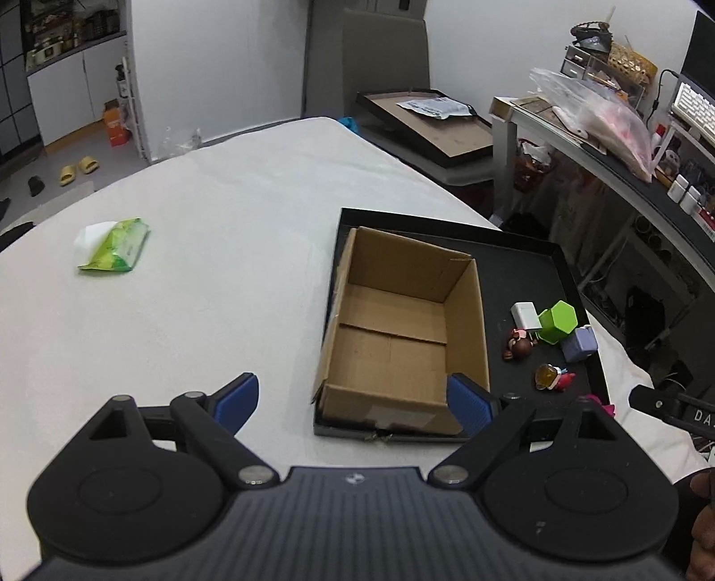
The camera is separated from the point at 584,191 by 25.1 inches.
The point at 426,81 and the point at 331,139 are 21.9 inches apart.
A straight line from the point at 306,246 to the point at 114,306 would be 11.7 inches long.
